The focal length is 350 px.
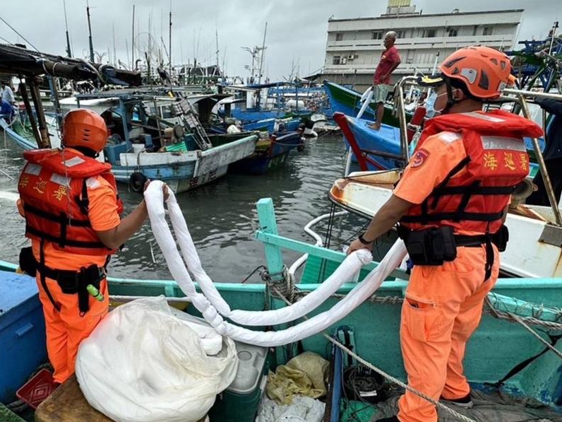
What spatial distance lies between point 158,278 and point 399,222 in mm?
5412

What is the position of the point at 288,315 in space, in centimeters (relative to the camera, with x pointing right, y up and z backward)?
(5, -70, -231)

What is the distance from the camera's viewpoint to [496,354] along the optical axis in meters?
2.81

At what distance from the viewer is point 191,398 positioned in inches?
69.4

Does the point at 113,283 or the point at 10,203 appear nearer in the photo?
the point at 113,283

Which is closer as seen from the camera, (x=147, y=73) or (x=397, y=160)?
(x=397, y=160)

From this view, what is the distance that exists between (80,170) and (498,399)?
3434mm

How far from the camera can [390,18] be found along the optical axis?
4613cm

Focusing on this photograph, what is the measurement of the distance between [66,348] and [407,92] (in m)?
18.8

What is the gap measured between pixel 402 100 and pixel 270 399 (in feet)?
11.3

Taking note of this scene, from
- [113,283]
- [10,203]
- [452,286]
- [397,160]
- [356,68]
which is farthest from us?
[356,68]

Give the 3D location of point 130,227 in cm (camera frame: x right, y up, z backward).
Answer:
(-89, -10, -207)

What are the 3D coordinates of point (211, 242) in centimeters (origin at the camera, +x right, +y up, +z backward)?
(-157, -73, -792)

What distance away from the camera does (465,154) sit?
189 centimetres

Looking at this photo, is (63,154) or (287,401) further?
(287,401)

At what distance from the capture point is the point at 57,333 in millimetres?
2303

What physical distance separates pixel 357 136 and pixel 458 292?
729 centimetres

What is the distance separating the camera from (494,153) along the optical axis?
190cm

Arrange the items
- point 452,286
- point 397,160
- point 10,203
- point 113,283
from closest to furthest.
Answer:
1. point 452,286
2. point 113,283
3. point 397,160
4. point 10,203

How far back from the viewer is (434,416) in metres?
2.23

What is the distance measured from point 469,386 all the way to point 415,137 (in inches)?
135

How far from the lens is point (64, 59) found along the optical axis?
7.98 ft

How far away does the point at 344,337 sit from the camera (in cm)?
282
